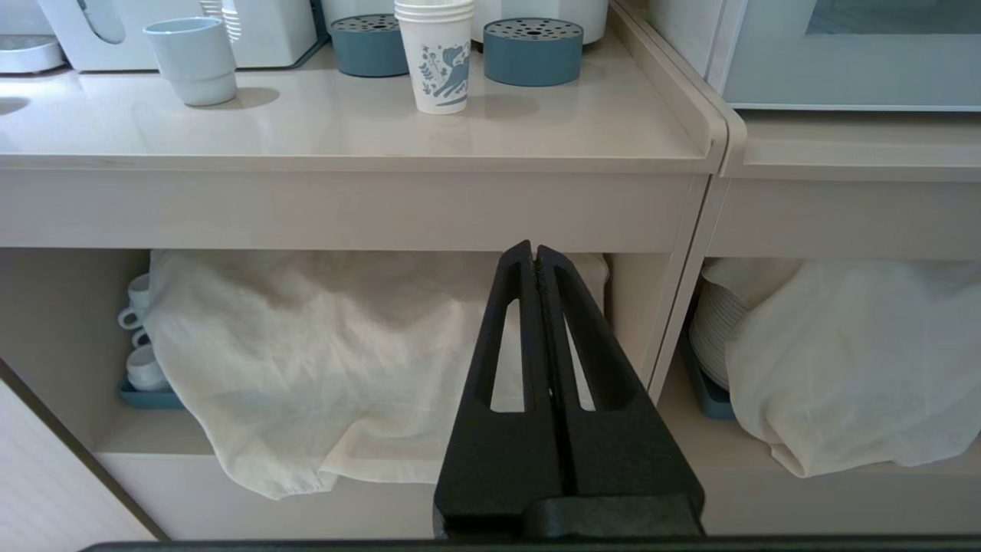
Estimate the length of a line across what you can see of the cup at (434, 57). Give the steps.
Physical size ≈ 6.1 cm
Edges: (405, 57), (470, 57)
Size in pixels = 470 − 405 = 65 px
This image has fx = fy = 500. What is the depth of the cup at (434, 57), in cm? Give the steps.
Depth = focal length × physical size / size in pixels = 500 × 6.1 / 65 = 46.9 cm
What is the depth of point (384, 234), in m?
0.49
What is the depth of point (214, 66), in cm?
51.4
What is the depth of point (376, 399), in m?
0.75
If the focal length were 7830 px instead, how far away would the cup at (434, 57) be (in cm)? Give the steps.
Depth = focal length × physical size / size in pixels = 7830 × 6.1 / 65 = 734.8 cm
